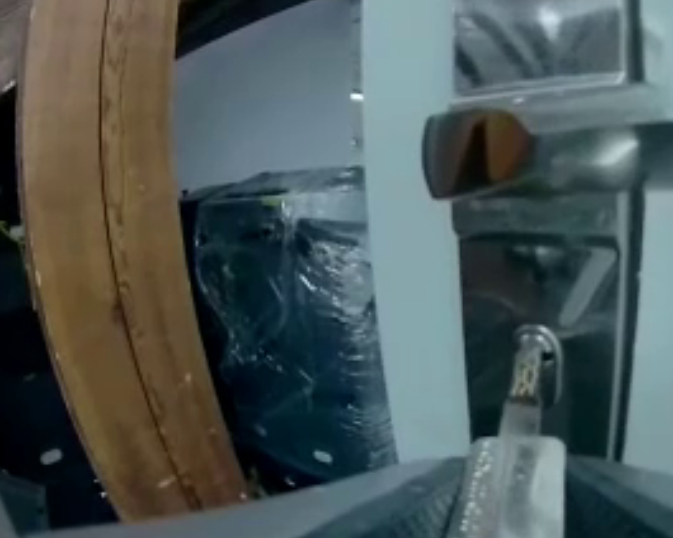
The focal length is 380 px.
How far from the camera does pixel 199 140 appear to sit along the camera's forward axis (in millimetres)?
2566

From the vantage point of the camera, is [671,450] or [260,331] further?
[260,331]

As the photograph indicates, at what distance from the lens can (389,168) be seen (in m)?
0.172

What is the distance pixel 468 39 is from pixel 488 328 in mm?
112

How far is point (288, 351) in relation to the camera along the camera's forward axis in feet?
2.921

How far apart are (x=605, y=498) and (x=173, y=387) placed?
1.456ft

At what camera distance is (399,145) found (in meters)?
0.164

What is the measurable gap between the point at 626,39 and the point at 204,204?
94.6 centimetres

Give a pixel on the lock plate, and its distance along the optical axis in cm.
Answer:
(547, 277), 11.5 cm

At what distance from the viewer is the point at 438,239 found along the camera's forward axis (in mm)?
158

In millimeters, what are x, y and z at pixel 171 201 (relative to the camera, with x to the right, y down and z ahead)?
(-173, -67, 424)

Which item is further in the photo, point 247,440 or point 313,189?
point 247,440

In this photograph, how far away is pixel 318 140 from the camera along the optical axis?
260.1 cm

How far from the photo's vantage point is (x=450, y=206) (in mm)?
142

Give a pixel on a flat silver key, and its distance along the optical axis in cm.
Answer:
(509, 496), 8.7 cm

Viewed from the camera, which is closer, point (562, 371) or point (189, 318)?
point (562, 371)

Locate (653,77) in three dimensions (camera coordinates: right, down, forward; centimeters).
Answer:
(8.9, -6.1, 8.0)

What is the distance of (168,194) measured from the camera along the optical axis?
0.420 meters

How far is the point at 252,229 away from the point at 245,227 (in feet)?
0.076
